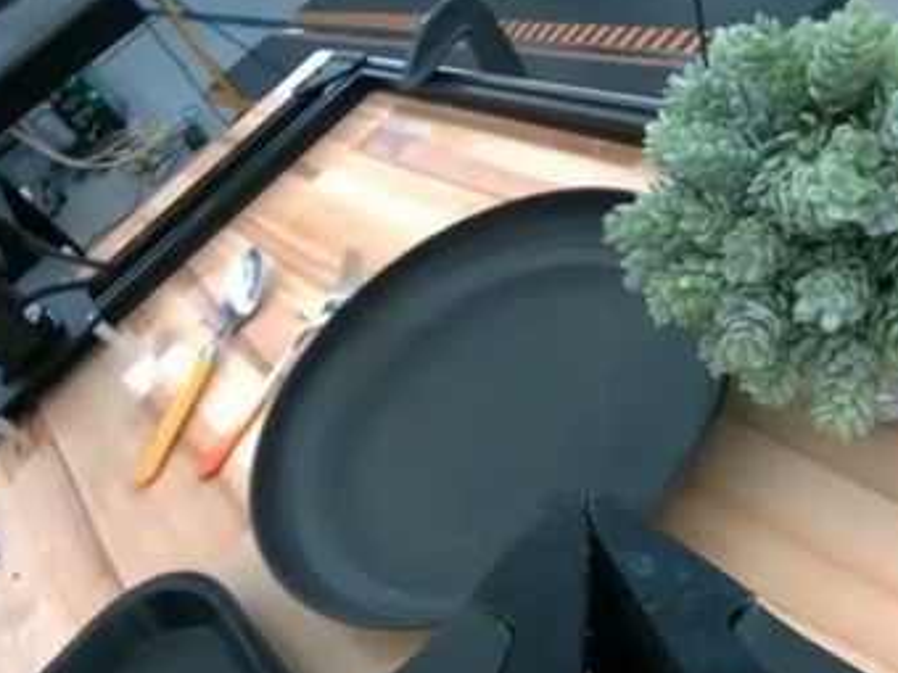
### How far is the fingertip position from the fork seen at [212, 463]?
About 44.2 centimeters.

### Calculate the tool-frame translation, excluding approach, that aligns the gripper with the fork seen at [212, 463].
Left: 18.7 centimeters, then down: 17.0 centimeters.

